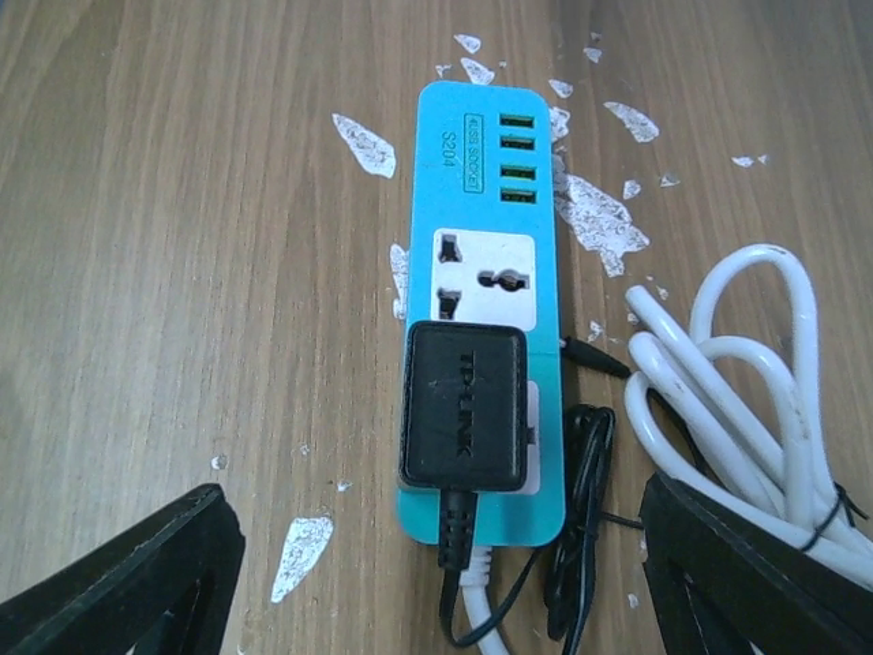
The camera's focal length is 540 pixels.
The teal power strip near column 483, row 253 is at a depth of 17.5 centimetres.
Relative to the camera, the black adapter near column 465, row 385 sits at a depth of 11.2 centimetres.
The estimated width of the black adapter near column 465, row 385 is 2.5 centimetres.
